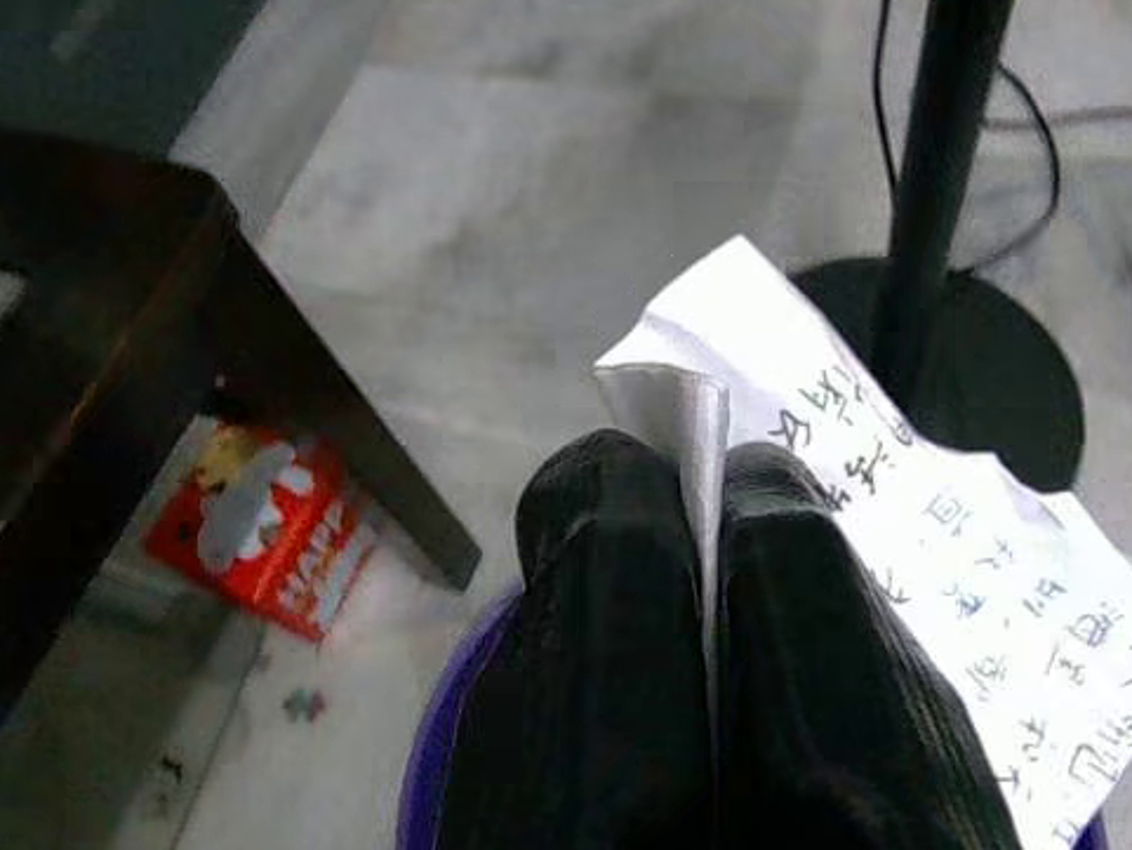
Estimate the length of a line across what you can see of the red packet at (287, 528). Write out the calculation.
True size: about 14.5 cm
Edge pixels: (188, 475), (360, 568)
Apparent size = sqrt((360 - 188)^2 + (568 - 475)^2) = 196 px
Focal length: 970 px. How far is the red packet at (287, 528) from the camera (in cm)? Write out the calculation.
Depth = focal length * true size / apparent size = 970 * 14.5 / 196 = 71.8 cm
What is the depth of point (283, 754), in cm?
72.6
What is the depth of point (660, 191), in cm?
89.2
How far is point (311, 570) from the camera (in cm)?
70.2
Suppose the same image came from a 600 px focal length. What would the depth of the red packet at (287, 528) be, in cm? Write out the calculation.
Depth = focal length * true size / apparent size = 600 * 14.5 / 196 = 44.4 cm
